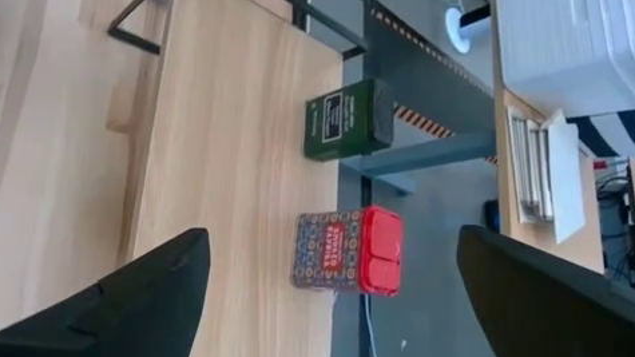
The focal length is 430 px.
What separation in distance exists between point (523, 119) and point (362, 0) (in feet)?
4.253

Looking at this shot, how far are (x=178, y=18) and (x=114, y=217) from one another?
207 millimetres

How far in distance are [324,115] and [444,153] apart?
4.002 feet

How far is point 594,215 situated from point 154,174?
1.550 meters

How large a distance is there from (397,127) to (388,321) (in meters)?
0.910

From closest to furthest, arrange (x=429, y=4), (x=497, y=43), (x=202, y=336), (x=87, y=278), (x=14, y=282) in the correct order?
(x=202, y=336) → (x=14, y=282) → (x=87, y=278) → (x=497, y=43) → (x=429, y=4)

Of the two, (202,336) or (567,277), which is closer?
(567,277)

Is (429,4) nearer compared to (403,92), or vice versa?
(403,92)

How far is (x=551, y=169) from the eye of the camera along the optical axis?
1034 mm

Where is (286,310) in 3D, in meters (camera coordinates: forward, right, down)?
(0.365, -0.027, 0.111)

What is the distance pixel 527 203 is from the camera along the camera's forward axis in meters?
1.037

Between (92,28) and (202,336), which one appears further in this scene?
(92,28)

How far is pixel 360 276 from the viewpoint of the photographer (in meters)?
0.326

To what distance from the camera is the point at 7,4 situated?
14.57 inches

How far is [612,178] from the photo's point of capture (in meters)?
2.737

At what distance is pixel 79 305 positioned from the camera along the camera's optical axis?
0.064 meters

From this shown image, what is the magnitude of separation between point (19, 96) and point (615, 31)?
103.4cm

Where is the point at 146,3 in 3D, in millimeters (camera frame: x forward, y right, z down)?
(469, -192, -196)

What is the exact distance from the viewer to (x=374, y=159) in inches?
69.94

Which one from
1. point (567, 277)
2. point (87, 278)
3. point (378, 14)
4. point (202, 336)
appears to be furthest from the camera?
point (378, 14)

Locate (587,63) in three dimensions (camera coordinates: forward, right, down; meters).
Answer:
(0.934, 0.565, -0.242)

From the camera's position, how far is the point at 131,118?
1.448 ft

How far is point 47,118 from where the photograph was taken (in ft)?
1.255
